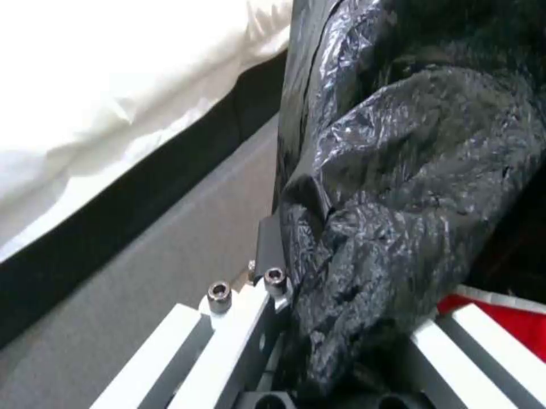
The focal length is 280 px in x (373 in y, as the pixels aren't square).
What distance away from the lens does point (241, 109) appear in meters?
0.555

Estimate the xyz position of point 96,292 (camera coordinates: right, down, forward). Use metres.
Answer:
(-0.238, 0.085, 0.373)

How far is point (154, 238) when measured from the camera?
1.389ft

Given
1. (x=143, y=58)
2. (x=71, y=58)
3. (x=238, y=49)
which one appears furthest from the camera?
(x=238, y=49)

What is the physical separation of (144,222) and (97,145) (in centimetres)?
13.2

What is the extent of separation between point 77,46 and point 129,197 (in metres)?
0.161

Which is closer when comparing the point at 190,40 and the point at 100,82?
the point at 100,82

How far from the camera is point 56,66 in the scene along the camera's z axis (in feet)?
0.830

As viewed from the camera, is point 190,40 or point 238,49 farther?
point 238,49

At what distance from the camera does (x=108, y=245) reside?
1.233 ft

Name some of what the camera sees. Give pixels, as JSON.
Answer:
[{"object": "black bag", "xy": [393, 187]}]

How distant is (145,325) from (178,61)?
11.85 inches

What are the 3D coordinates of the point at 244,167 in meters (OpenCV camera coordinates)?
(-0.059, -0.059, 0.552)

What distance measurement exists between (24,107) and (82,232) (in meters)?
0.142

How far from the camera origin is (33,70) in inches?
9.41

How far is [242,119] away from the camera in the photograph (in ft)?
1.849

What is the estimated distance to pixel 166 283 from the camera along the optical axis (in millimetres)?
452

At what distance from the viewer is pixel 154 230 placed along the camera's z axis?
423mm
